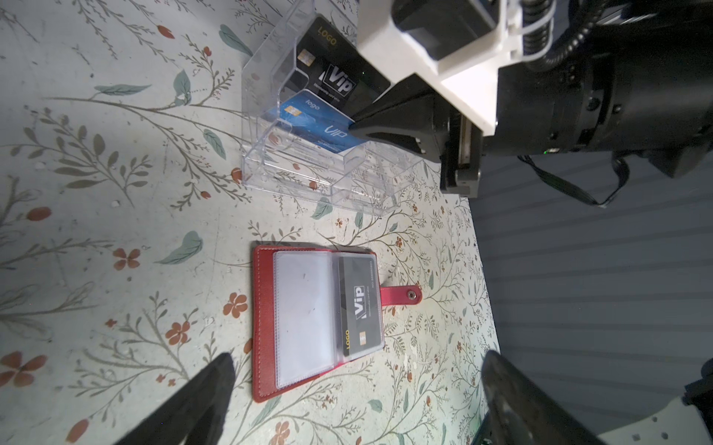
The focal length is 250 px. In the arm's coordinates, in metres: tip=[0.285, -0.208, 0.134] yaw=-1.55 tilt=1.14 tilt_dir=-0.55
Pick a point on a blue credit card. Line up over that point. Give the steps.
Blue credit card: pixel (315, 123)
Going straight down, the gripper lands at: (221, 351)
Error right in the image ≈ 0.023 m
Error up in the image ≈ 0.168 m
Image right, in the arm's axes = (cos(yaw), sin(yaw)) = (cos(-1.55), sin(-1.55)) = (0.021, -1.000)
Image up, in the arm's axes = (-sin(yaw), cos(yaw)) = (1.000, 0.021)
Move = error right × image right + error up × image up = 0.023 × (0.021, -1.000) + 0.168 × (1.000, 0.021) = (0.168, -0.019) m
Goal = tip + move = (0.285, -0.208) + (0.168, -0.019) = (0.453, -0.227) m
Length of the move = √(0.168² + (-0.019)²) = 0.169 m
Lined up before the move (within 0.02 m)? 0.169 ≥ 0.02, so no
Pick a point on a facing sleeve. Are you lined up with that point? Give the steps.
Facing sleeve: pixel (302, 316)
Going straight down, the gripper lands at: (221, 351)
Error right in the image ≈ 0.055 m
Error up in the image ≈ 0.023 m
Image right, in the arm's axes = (cos(yaw), sin(yaw)) = (cos(-1.55), sin(-1.55)) = (0.021, -1.000)
Image up, in the arm's axes = (-sin(yaw), cos(yaw)) = (1.000, 0.021)
Move = error right × image right + error up × image up = 0.055 × (0.021, -1.000) + 0.023 × (1.000, 0.021) = (0.024, -0.055) m
Goal = tip + move = (0.285, -0.208) + (0.024, -0.055) = (0.309, -0.263) m
Length of the move = √(0.024² + (-0.055)²) = 0.060 m
Lined up (within 0.02 m)? 0.060 ≥ 0.02, so no
